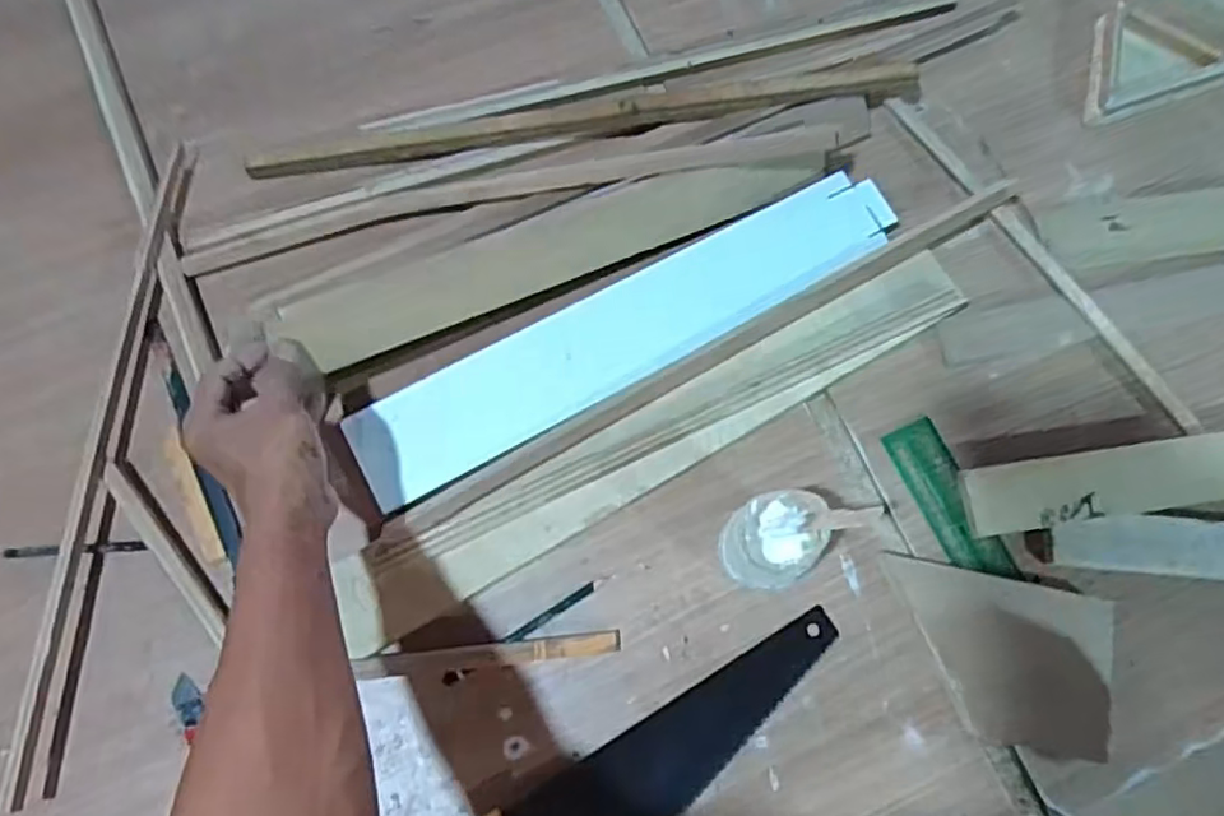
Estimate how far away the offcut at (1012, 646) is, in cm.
59.5
